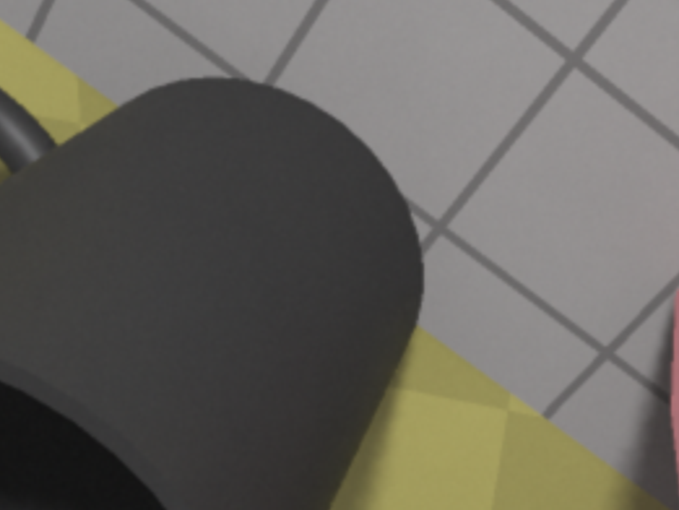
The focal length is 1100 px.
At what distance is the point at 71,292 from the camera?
14.7 centimetres

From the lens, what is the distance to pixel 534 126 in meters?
0.214

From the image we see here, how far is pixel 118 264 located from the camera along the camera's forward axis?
0.156 metres

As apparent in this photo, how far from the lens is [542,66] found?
0.684ft

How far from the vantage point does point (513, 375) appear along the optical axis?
0.779 ft

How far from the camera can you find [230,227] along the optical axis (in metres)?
0.175

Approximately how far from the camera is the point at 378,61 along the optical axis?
21.8 cm

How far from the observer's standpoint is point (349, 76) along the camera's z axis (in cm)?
22.1
